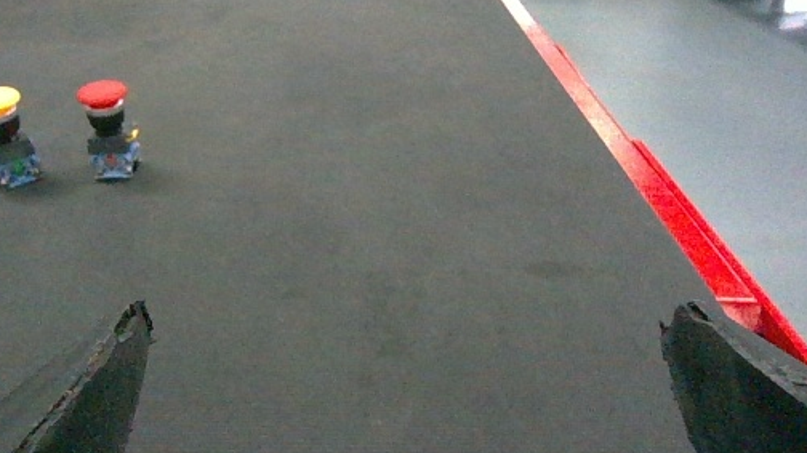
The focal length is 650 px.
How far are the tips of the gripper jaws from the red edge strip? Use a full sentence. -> The red edge strip sits 0.428 m from the gripper's fingertips.
